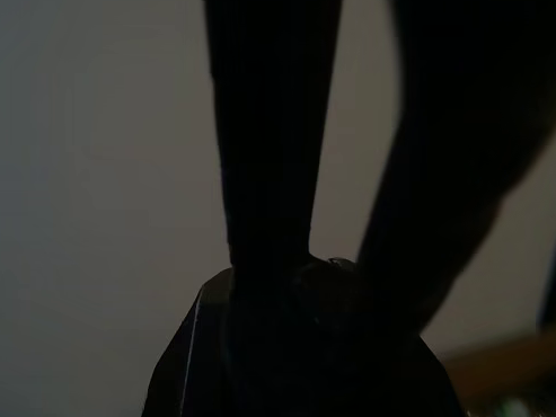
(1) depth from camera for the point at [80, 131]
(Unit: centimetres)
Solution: 34.8 centimetres from the camera.
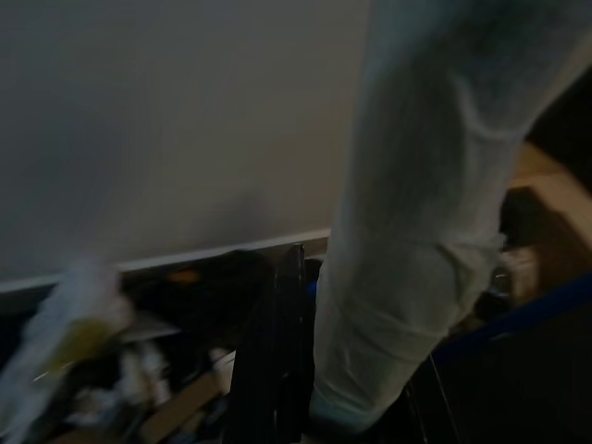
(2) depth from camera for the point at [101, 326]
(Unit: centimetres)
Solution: 52.7 centimetres from the camera.
